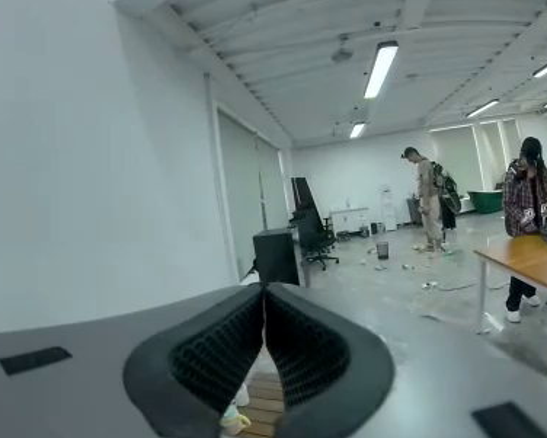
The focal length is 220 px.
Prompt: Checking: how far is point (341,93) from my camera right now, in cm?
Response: 301.0

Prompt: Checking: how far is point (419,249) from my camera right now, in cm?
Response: 373.3

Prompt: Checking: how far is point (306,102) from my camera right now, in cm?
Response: 324.1

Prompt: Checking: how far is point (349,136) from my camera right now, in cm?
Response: 457.4

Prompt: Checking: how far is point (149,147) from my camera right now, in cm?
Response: 112.3

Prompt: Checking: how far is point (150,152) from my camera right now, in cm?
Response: 113.6

